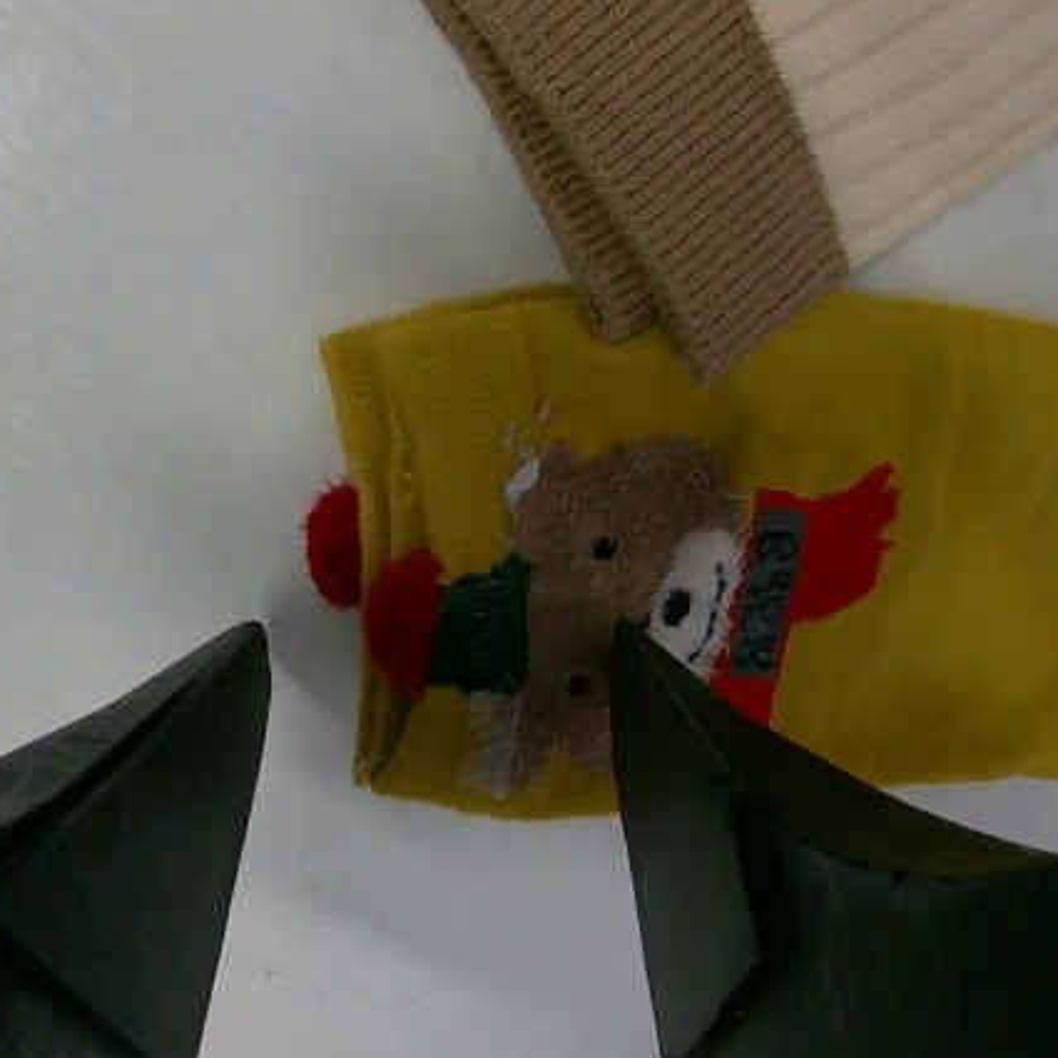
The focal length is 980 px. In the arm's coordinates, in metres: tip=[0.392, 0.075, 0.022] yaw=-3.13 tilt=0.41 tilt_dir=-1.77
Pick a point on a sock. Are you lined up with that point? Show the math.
Sock: pixel (735, 115)
Where the gripper would land: (435, 649)
Offset right in the picture ≈ 0.036 m
Offset up in the picture ≈ 0.075 m
Picture right, in the arm's axes = (cos(yaw), sin(yaw)) = (cos(-3.13), sin(-3.13)) = (-1.000, -0.012)
Picture up, in the arm's axes = (-sin(yaw), cos(yaw)) = (0.012, -1.000)
Move = offset right * picture right + offset up * picture up = 0.036 * (-1.000, -0.012) + 0.075 * (0.012, -1.000) = (-0.035, -0.075) m
Goal = tip + move = (0.392, 0.075) + (-0.035, -0.075) = (0.357, 0.000) m
Length of the move = sqrt((-0.035)^2 + (-0.075)^2) = 0.083 m
Lined up (within 0.02 m)? 0.083 >= 0.02, so no
